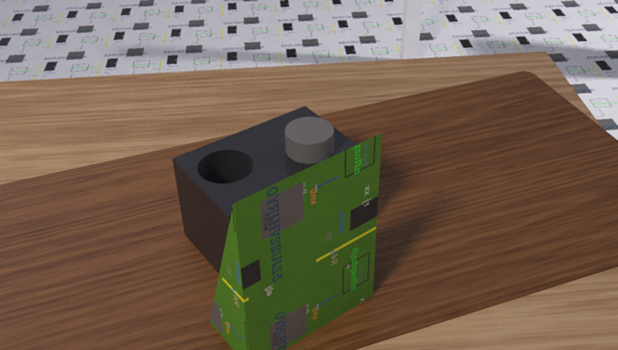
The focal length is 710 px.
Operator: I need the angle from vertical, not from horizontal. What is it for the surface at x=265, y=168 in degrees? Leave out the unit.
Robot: 90
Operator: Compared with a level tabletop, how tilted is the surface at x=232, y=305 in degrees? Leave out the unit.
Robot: 90
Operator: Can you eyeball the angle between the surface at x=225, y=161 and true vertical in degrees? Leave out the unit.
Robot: 0
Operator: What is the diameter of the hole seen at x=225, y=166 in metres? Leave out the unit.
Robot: 0.039
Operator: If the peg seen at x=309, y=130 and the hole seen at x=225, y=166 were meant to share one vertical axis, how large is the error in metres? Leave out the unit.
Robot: 0.060
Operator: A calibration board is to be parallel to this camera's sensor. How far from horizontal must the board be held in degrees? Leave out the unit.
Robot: 52
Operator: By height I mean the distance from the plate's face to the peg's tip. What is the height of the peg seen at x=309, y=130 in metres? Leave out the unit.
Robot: 0.016
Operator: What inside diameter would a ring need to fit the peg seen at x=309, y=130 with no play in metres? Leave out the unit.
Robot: 0.034
